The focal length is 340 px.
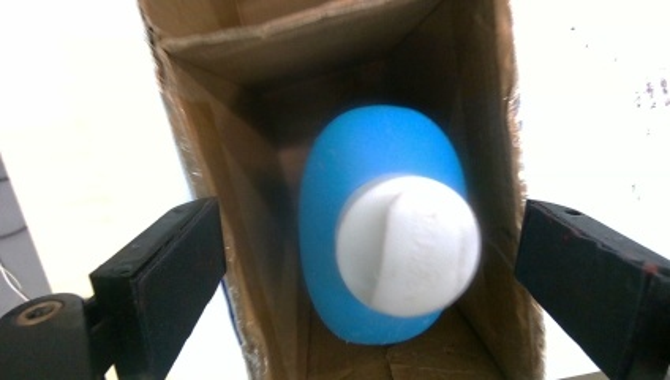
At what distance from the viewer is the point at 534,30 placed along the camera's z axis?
0.831 feet

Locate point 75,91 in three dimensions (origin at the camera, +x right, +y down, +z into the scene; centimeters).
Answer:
(-19.7, -7.6, 25.8)

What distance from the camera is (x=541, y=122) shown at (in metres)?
0.264

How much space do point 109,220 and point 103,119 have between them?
81 millimetres

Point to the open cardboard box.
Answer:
(237,262)

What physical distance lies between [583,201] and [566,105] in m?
0.079

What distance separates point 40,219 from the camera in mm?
278

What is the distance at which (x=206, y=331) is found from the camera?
11.36 inches

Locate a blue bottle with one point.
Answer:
[348,262]

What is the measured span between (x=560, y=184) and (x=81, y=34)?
1.256ft

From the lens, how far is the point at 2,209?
0.925m

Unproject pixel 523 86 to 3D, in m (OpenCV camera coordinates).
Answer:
(0.143, -0.079, 0.259)

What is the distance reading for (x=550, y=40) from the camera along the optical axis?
25.5 centimetres

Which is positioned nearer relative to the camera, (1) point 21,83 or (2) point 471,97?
(2) point 471,97

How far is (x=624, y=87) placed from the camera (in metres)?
0.261

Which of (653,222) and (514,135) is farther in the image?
(653,222)

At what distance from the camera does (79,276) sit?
0.946ft

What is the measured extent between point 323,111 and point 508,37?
0.163m

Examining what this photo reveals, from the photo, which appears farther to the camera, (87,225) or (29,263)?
(29,263)
